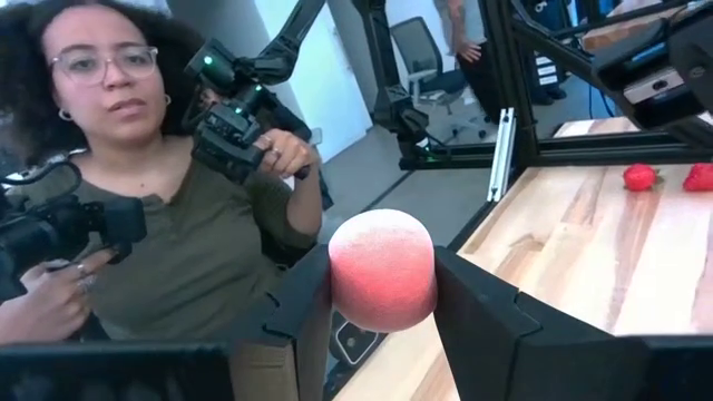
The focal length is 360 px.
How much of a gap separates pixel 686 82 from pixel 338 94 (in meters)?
4.193

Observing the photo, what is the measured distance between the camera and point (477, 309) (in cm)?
7.4

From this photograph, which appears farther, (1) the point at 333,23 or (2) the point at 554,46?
(1) the point at 333,23

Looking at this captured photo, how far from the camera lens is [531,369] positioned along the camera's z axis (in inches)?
2.23

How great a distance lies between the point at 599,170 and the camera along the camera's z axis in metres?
0.517

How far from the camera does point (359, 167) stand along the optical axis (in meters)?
3.598

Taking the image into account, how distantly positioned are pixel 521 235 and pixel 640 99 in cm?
29.0

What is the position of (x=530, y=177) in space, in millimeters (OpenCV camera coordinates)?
(281, -32, 575)

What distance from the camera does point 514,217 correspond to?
19.53 inches

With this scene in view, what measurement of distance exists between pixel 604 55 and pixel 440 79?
3265mm

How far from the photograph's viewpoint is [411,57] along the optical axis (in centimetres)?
323.7

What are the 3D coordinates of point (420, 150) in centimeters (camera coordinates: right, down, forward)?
(13.9, -9.8, 76.6)

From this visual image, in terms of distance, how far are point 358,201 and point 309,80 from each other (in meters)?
1.811

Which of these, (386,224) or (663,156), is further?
(663,156)

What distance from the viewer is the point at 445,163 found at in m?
0.725

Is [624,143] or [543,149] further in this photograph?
[543,149]

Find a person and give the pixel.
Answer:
[146,201]

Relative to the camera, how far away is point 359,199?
9.348ft
